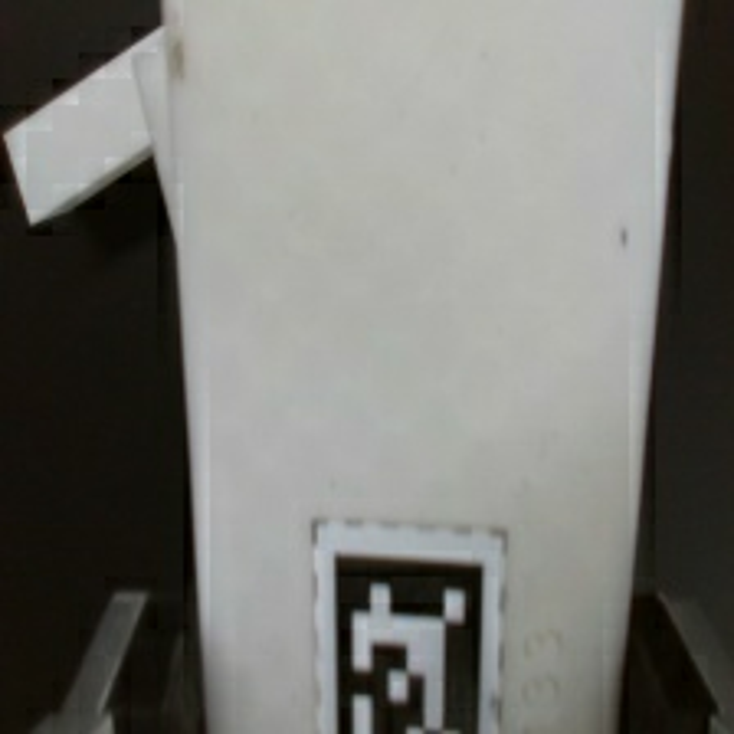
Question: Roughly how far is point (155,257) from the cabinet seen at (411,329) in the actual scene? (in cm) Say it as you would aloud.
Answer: Twenty centimetres

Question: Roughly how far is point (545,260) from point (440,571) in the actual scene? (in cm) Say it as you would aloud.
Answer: Three centimetres

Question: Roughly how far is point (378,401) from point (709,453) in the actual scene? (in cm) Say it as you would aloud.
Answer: Twenty-four centimetres

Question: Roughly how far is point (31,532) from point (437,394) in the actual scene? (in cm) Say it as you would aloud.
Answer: Twenty-five centimetres

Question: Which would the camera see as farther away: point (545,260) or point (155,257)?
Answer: Point (155,257)

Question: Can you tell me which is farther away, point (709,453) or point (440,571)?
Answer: Point (709,453)

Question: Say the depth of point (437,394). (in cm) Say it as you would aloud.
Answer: Seven centimetres

